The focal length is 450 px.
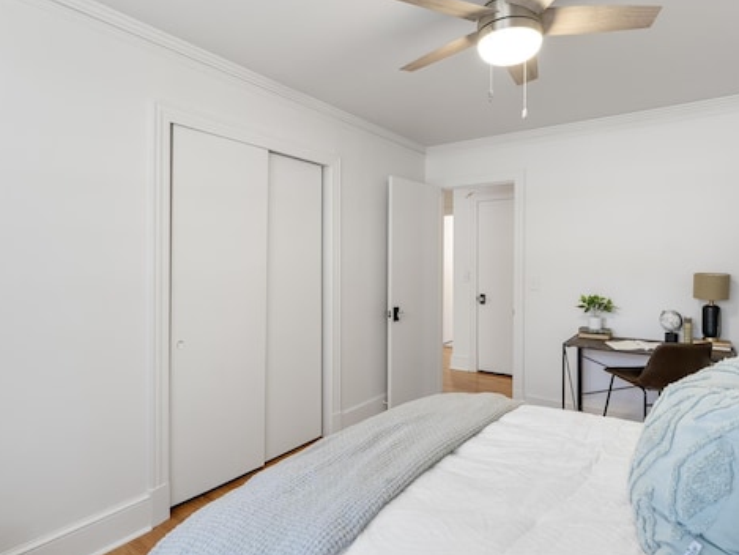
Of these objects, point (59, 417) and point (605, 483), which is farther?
point (59, 417)

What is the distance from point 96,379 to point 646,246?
143 inches

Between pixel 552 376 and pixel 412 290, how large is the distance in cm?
138

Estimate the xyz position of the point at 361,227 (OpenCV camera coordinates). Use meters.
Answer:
(-0.05, -0.40, 3.63)

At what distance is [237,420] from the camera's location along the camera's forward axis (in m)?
2.78

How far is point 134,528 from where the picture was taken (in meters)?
2.31

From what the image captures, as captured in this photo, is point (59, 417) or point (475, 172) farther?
point (475, 172)

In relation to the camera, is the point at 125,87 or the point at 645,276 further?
the point at 645,276

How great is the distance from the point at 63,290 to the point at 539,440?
2025mm

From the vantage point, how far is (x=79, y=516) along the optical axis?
83.3 inches

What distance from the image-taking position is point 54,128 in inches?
76.9

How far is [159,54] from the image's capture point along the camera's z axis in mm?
2280

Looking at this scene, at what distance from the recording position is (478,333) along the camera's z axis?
535cm

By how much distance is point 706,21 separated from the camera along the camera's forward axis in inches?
77.9

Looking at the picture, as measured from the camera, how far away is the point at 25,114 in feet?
6.14

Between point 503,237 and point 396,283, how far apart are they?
6.26 feet

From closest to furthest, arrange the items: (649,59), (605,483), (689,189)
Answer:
(605,483)
(649,59)
(689,189)

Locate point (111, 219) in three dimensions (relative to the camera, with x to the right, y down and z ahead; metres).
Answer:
(-1.18, -0.27, 2.14)

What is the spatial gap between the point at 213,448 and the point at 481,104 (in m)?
2.82

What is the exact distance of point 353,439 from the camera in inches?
63.0

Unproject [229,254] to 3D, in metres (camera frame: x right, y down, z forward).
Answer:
(-0.81, -0.14, 2.68)

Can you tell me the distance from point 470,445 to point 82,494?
173cm

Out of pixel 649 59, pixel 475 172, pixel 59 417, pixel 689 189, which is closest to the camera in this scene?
pixel 59 417
